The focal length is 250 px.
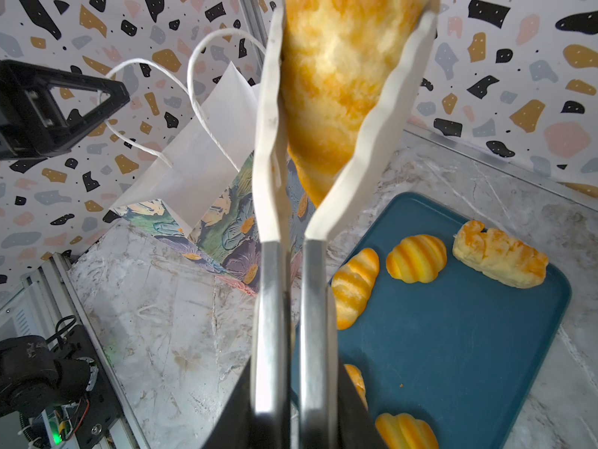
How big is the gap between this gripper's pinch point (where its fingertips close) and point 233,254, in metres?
0.187

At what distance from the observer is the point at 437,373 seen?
1.139ft

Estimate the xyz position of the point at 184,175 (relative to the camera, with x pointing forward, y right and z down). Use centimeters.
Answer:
(28.4, -13.1, -5.2)

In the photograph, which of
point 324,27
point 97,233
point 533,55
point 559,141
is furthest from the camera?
point 97,233

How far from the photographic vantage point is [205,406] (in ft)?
1.277

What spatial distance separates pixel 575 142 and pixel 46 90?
66.4cm

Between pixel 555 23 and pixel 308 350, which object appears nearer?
pixel 308 350

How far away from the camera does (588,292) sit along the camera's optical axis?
1.179 ft

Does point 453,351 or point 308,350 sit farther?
point 453,351

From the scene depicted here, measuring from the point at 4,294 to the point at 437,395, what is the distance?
88.4cm

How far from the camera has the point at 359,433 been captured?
0.200ft

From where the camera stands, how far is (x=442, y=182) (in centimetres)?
47.7

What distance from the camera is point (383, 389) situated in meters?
0.350

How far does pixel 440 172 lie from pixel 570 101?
183 millimetres

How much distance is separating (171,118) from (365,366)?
0.675 meters

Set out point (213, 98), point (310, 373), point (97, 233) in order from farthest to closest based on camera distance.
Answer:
1. point (97, 233)
2. point (213, 98)
3. point (310, 373)

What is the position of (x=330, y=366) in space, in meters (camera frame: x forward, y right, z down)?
(0.068, 0.008, 0.035)

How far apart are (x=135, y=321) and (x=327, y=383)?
0.539 meters

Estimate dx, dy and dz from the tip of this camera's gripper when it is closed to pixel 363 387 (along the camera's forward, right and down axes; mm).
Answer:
(233, 85, 147)

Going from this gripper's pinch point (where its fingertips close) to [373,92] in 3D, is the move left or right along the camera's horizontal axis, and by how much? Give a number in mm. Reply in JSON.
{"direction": "right", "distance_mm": 29}

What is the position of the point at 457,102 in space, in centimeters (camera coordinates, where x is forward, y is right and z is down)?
(46.7, 29.2, -21.0)

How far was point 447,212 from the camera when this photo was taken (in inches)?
17.41

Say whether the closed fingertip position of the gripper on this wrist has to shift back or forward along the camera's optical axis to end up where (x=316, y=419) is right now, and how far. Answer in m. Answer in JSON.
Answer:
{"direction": "back", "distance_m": 0.034}

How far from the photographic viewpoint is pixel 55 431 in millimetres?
408

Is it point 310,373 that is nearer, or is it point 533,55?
point 310,373

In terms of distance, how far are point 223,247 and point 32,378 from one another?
1.128 ft

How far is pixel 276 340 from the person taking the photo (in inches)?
2.77
